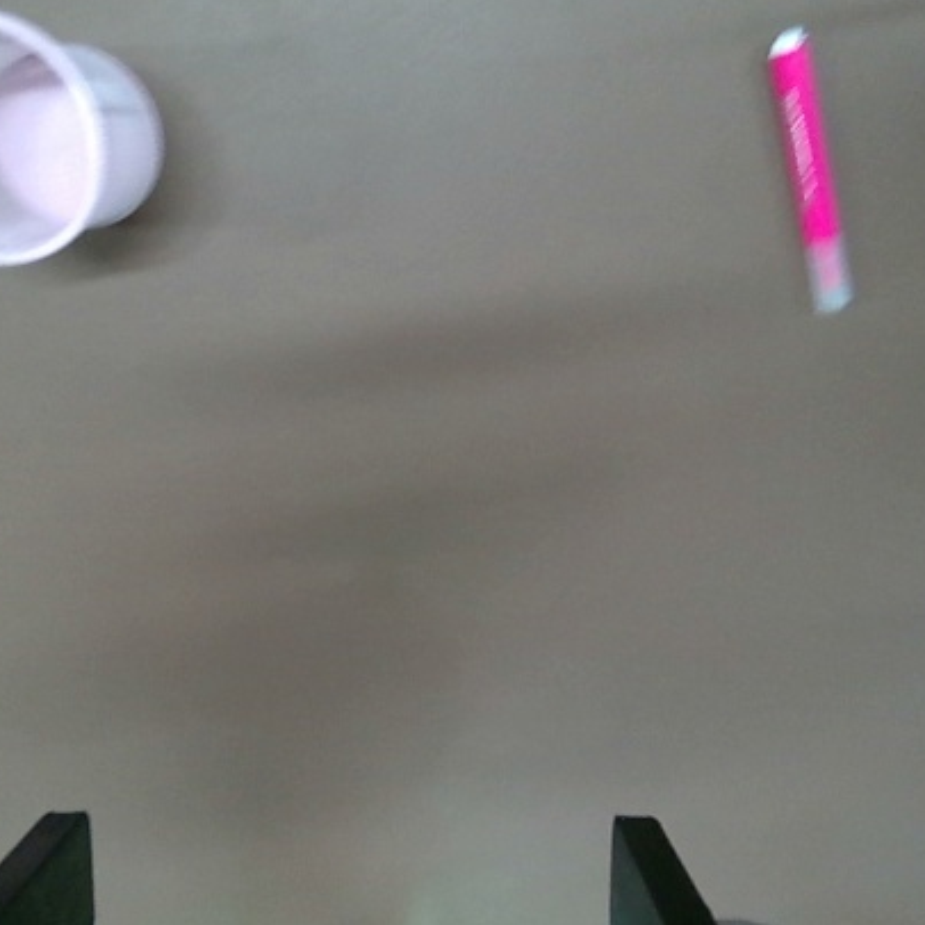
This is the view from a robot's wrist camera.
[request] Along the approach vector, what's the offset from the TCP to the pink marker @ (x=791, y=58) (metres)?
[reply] About 0.260 m along the axis.
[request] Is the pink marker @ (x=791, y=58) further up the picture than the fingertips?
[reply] Yes.
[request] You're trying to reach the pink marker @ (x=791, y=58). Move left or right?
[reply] Right for the pink marker @ (x=791, y=58).
